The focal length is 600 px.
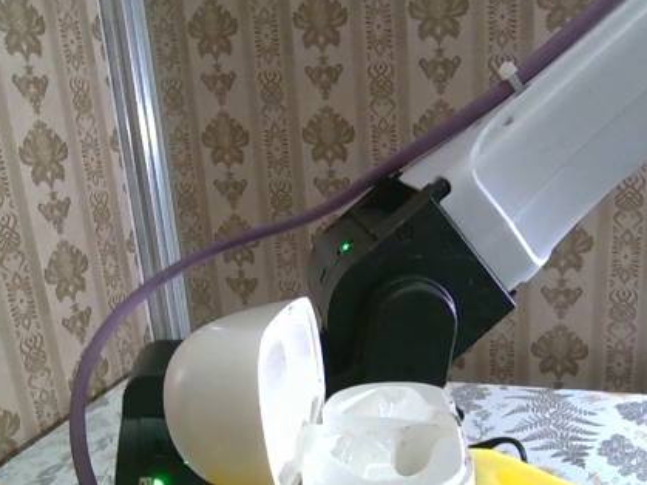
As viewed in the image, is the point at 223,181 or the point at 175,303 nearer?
the point at 223,181

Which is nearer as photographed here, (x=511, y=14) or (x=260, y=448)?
(x=260, y=448)

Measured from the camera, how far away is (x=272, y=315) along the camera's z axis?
0.262 ft

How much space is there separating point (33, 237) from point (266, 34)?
35.5 cm

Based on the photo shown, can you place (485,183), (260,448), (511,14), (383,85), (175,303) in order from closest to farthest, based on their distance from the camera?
1. (260,448)
2. (485,183)
3. (511,14)
4. (383,85)
5. (175,303)

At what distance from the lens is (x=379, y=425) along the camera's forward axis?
0.076 metres

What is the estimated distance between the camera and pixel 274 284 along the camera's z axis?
829 millimetres

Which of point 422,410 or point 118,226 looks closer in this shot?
point 422,410

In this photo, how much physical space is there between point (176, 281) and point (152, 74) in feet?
0.914

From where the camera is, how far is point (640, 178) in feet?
2.089

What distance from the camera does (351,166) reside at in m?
0.751

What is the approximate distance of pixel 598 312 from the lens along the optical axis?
0.683 meters

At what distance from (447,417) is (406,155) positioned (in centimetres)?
20.0

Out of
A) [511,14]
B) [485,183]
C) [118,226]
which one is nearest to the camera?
[485,183]

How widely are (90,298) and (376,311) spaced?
63.8cm

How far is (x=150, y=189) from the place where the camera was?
2.709 ft

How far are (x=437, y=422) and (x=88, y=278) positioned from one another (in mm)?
753

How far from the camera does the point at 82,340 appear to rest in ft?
2.471

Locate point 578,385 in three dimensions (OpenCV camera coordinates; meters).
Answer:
(0.316, 0.177, 0.712)

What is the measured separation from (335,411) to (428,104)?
660 millimetres

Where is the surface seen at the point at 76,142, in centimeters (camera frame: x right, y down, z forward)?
(-29.1, -11.7, 74.8)

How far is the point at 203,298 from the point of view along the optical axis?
875 mm

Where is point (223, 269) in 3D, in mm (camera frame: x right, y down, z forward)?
(-137, 38, 852)
